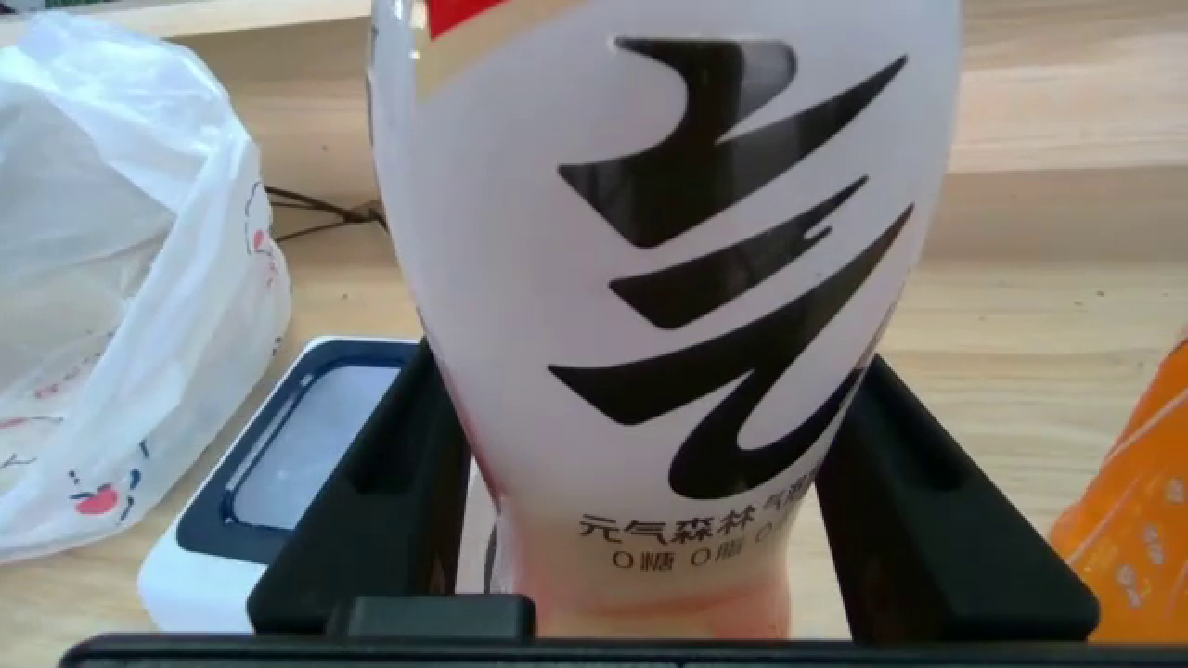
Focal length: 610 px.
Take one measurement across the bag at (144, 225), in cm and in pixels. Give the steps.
Physical span ≈ 24.2 cm
Opposite edges: (144, 38), (144, 514)
Apparent span = 514 - 38 = 476 px
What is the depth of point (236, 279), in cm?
29.4
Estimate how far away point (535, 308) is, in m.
0.06
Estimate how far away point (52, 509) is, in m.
0.25
